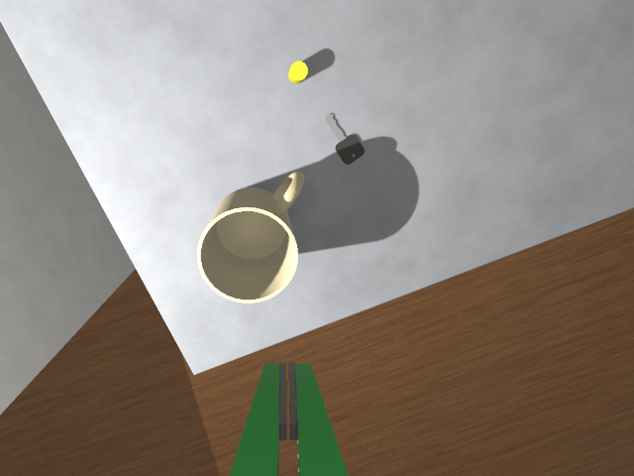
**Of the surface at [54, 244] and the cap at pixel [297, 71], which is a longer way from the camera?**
the surface at [54, 244]

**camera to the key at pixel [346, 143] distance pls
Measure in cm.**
39.2 cm

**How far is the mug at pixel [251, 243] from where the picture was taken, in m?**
0.405 m

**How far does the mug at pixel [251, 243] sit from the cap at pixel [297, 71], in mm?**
175 mm

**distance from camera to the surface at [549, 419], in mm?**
1764 mm

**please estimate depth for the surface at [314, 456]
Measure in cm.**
7.0 cm

